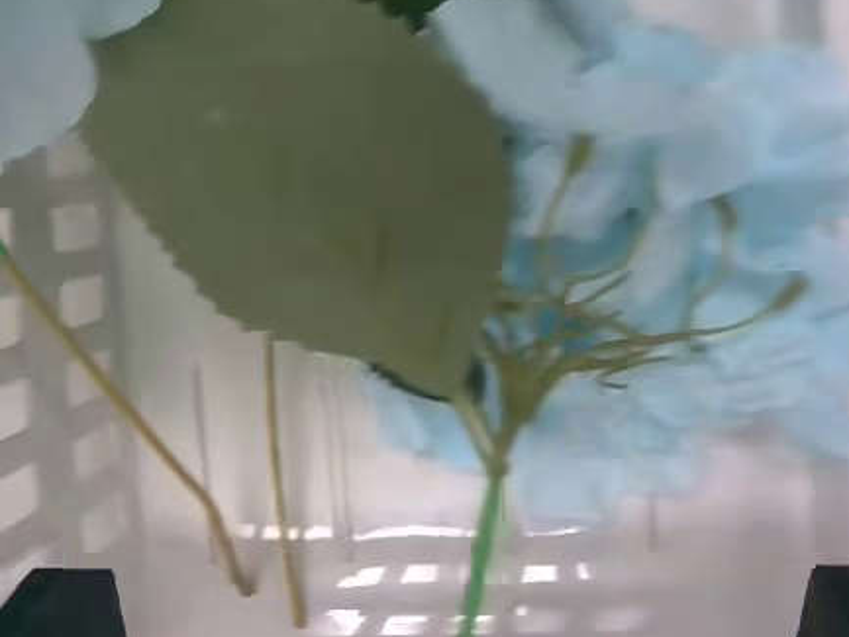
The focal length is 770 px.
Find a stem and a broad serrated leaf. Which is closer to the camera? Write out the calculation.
Stem: at (236, 575), depth: about 27.7 cm
Broad serrated leaf: at (314, 165), depth: about 15.5 cm
Compare the depths: 15.5 < 27.7
Closer to the camera: broad serrated leaf
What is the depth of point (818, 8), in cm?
22.9
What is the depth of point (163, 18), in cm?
14.2
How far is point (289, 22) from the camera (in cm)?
14.4
